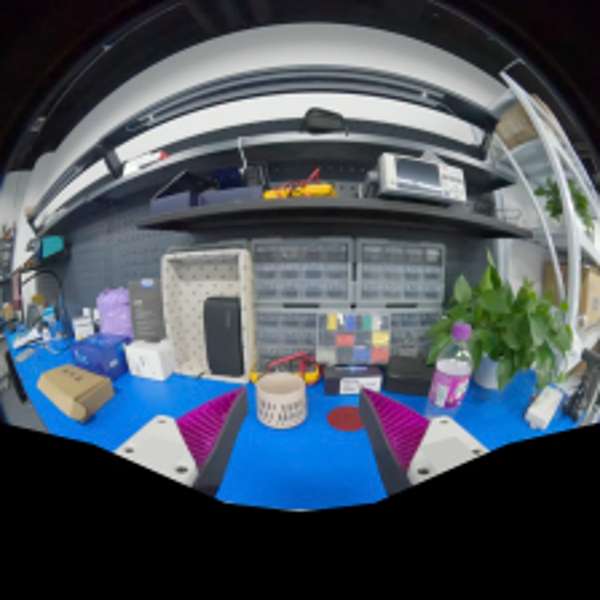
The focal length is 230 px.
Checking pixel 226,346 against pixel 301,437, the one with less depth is pixel 301,437.
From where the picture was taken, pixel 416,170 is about 0.392 m away.
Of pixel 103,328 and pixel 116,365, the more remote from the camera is pixel 103,328.
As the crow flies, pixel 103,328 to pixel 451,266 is 1.304 m.
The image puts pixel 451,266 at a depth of 0.742 m.
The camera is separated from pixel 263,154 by 0.601 m.
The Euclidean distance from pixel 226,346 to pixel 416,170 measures 0.617 m.
